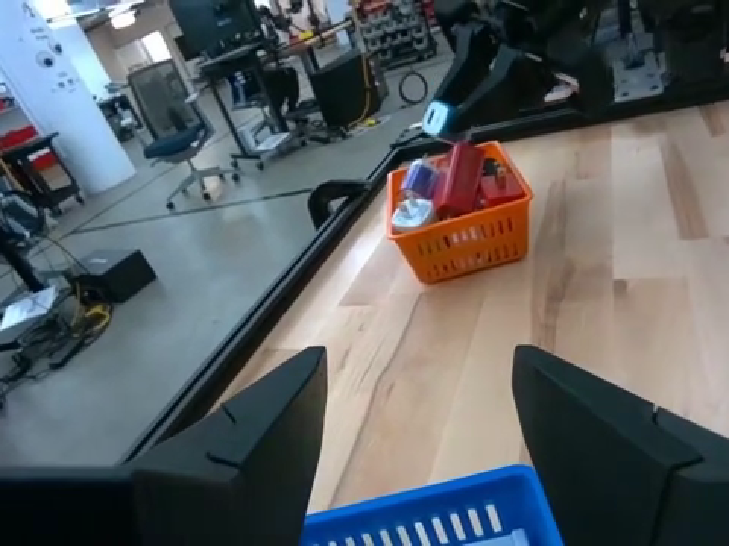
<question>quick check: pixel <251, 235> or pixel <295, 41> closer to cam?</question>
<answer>Pixel <251, 235></answer>
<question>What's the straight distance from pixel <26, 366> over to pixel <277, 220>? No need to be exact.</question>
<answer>159 centimetres</answer>
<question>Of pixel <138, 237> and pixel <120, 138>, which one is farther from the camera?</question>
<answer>Pixel <120, 138></answer>
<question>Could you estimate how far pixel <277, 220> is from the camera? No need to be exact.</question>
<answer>319 centimetres</answer>
